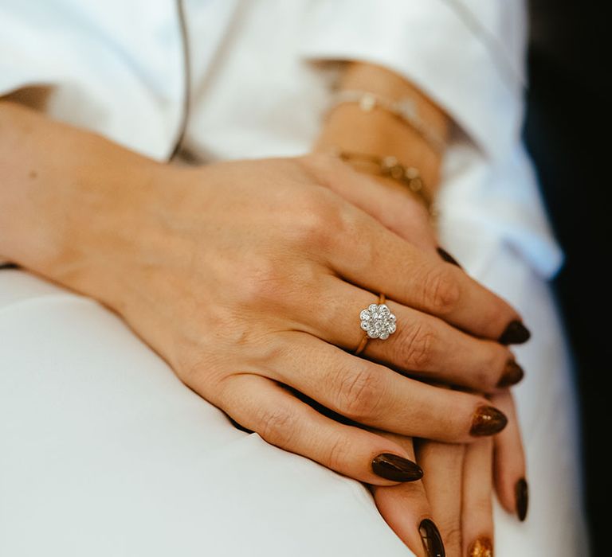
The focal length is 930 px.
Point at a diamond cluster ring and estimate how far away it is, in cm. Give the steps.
Location: (376, 322)
Edge pixels: (358, 354), (384, 294)
Span in the image = sqrt((384 - 358)^2 + (354 - 294)^2) = 65 px
Actual span: about 1.9 cm
Distance = focal length * actual span / span in the image = 930 * 1.9 / 65 = 27.2 cm
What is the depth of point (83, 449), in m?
0.239
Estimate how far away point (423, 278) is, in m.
0.280
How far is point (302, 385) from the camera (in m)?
0.265
